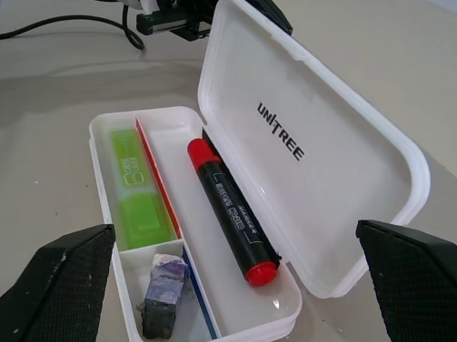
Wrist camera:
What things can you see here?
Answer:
Open white box, marker, green item, small block, gripper jaws, black cable.
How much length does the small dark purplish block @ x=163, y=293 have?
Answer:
4.3 centimeters
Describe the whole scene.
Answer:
A white plastic case sits on a pale surface, divided into compartments that hold a few small items of stationery. Dark gripper jaws reach in from both sides of the view, and some black equipment with a cable is at the top.
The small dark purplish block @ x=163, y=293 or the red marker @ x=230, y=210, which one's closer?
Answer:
the small dark purplish block
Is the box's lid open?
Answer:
Yes, it's open.
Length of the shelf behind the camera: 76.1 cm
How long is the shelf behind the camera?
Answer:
The shelf behind the camera is 76.1 cm long.
